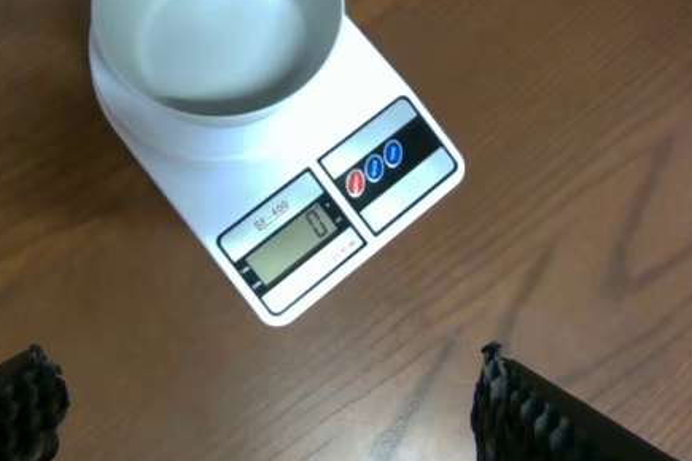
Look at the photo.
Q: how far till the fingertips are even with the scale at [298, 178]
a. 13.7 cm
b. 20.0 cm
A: b. 20.0 cm
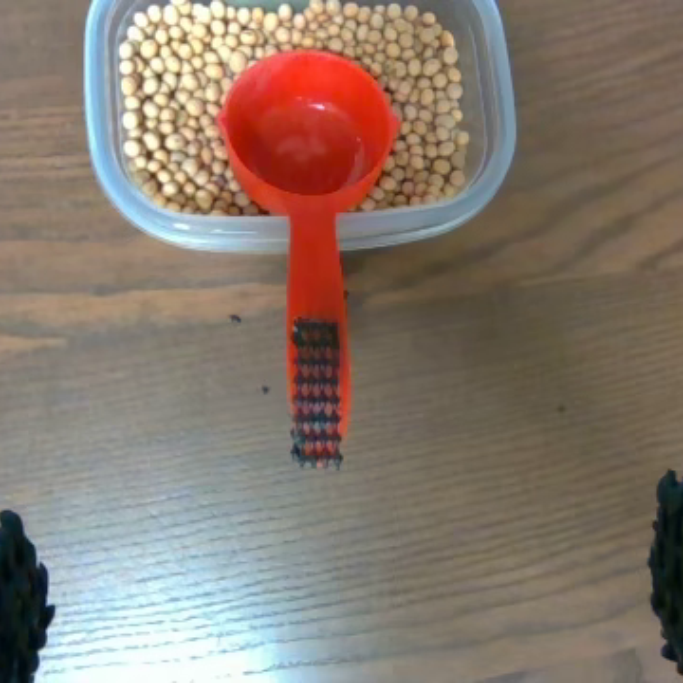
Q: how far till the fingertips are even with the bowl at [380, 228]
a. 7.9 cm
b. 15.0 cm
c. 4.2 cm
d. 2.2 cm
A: b. 15.0 cm
